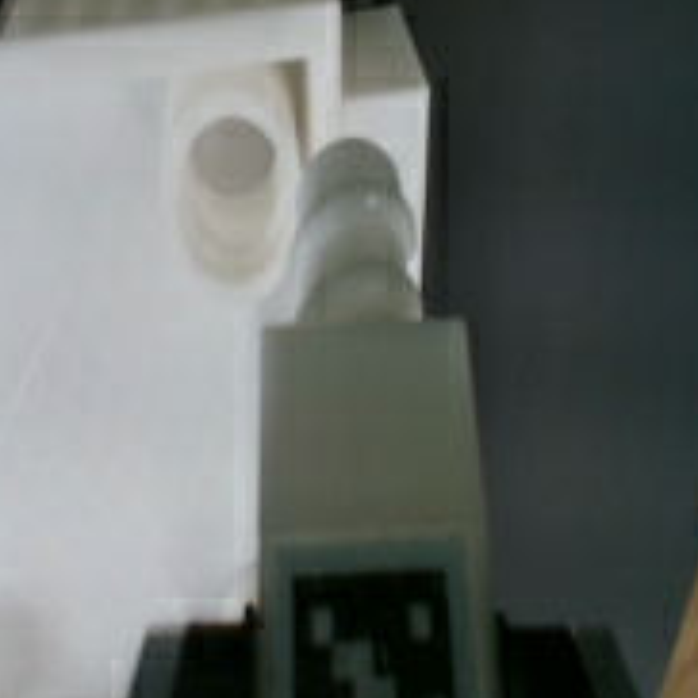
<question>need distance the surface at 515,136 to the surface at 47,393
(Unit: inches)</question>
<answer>5.8 inches</answer>
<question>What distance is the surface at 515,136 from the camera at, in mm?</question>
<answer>183 millimetres</answer>
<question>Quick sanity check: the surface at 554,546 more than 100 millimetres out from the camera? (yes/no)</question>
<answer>yes</answer>
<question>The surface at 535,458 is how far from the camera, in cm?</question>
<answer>23.2 centimetres</answer>
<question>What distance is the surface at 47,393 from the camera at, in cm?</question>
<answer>18.1 centimetres</answer>
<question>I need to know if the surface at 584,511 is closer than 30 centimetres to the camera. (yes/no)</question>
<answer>yes</answer>
